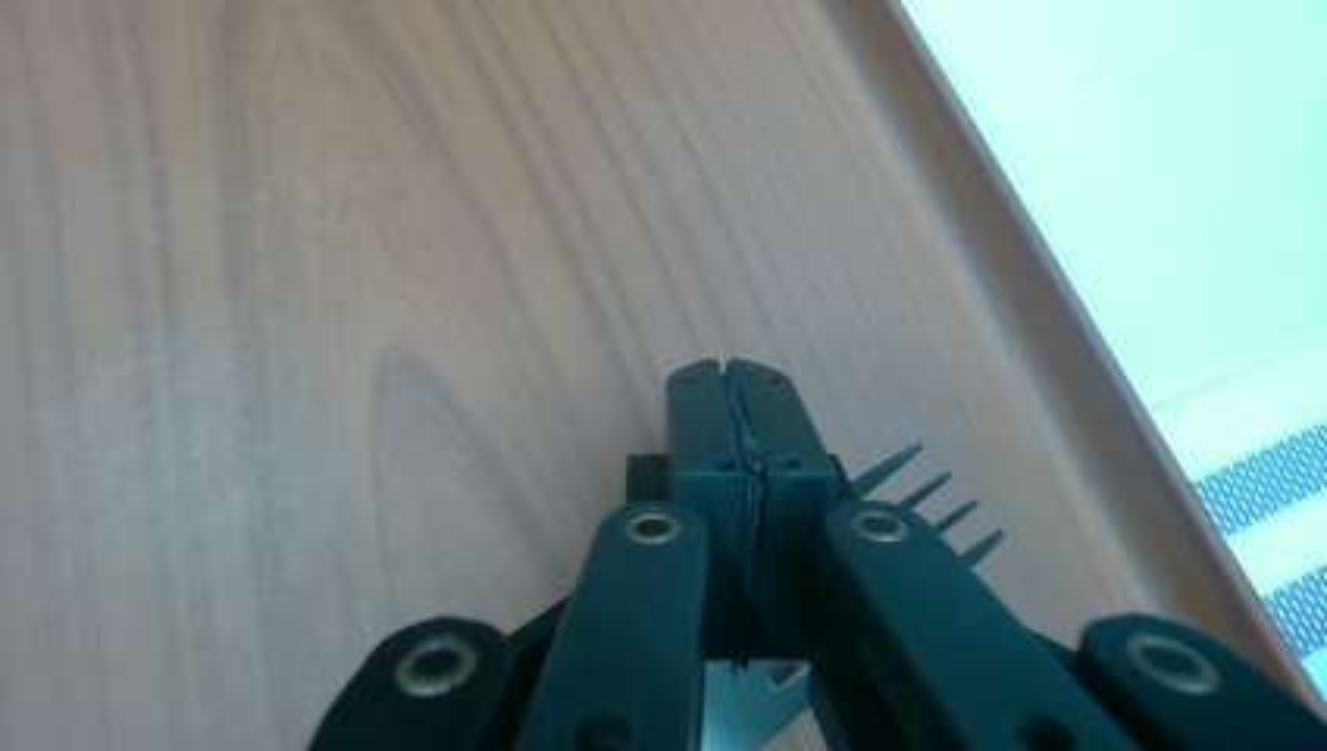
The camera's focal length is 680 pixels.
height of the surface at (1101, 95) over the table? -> Around 0.0 cm.
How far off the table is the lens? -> Around 11.5 cm.
